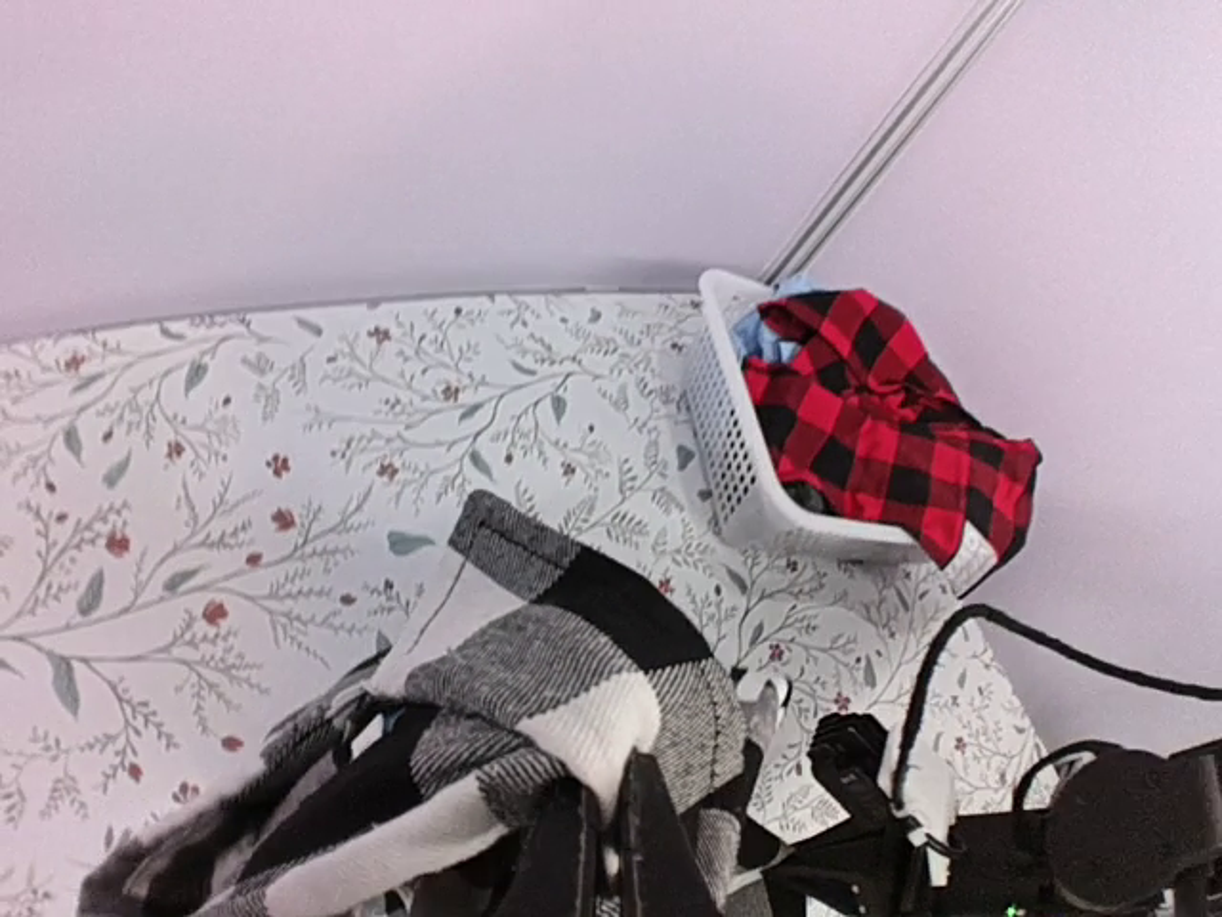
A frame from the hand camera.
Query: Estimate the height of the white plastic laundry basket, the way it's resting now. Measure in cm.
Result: 10.4cm
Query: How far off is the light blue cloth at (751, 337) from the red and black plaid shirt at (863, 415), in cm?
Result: 12.4cm
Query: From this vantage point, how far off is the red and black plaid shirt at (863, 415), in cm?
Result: 53.9cm
